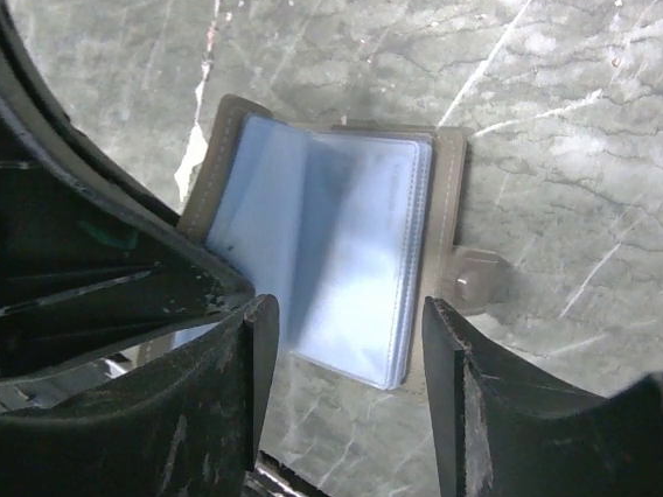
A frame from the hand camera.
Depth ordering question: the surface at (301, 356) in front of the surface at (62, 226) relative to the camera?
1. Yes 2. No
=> 2
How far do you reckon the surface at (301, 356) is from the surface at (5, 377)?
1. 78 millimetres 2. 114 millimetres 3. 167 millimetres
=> 2
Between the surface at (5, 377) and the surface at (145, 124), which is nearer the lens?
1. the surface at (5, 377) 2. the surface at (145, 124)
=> 1
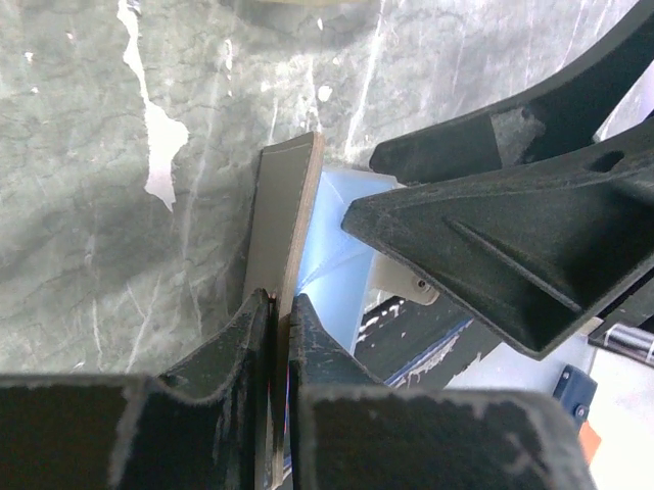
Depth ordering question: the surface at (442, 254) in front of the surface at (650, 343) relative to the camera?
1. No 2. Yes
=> 2
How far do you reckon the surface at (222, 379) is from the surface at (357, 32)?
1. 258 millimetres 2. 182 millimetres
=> 2
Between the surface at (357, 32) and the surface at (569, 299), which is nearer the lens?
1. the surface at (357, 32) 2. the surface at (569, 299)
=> 2
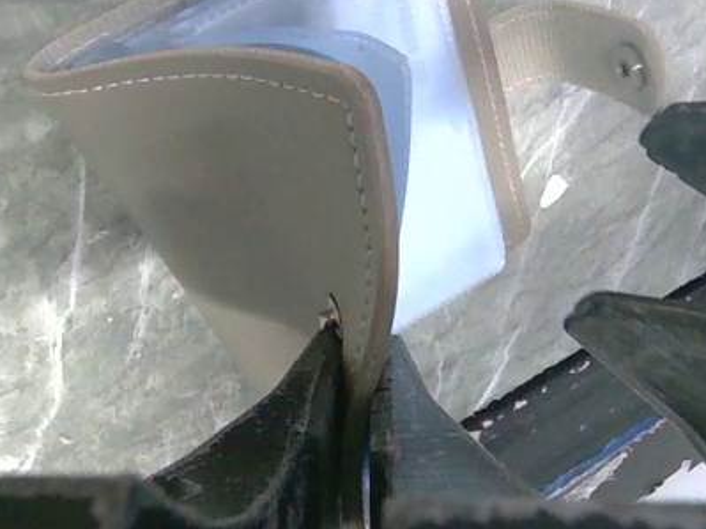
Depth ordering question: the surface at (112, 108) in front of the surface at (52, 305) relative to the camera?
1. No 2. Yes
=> 2
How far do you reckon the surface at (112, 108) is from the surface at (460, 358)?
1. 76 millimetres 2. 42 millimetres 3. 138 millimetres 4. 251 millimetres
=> 3
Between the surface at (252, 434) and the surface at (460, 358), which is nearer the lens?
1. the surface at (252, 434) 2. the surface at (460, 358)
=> 1
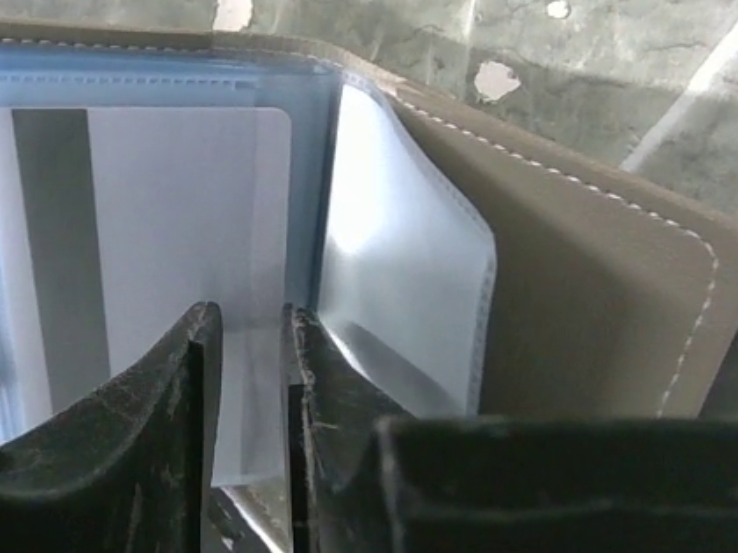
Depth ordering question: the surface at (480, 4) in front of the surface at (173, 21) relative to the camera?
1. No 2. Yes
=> 2
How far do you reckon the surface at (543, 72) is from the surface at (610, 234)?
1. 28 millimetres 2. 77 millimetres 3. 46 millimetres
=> 1
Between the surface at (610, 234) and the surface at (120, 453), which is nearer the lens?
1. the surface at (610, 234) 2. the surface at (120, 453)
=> 2
